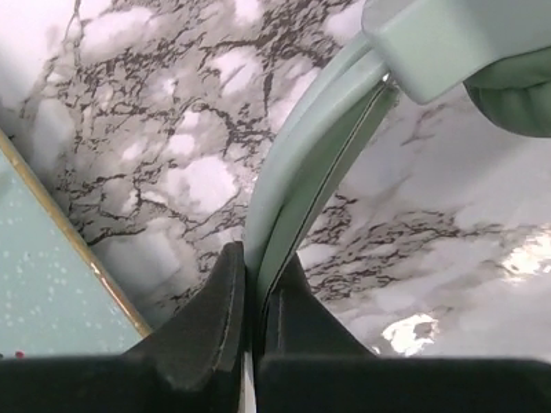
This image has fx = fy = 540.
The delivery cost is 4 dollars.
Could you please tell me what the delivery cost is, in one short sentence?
The delivery cost is 4 dollars.
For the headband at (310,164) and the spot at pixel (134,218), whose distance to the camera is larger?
spot at pixel (134,218)
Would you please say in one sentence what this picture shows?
The picture shows a dark gripper holding a pale green curved band, which looks like part of a pair of headphones, above a marble-patterned surface.
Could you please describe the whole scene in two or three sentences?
A dark gripper at the bottom of the view is closed around a curved, pale green band that looks like part of a pair of headphones. Beneath it is a shiny white and grey marble-patterned surface with bright reflections on the right. At the left edge, part of a pale green speckled item with a gold-coloured border is visible.
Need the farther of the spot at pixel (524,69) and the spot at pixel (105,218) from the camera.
spot at pixel (105,218)
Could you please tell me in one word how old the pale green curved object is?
Unknown
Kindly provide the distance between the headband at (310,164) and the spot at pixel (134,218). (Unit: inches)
5.0
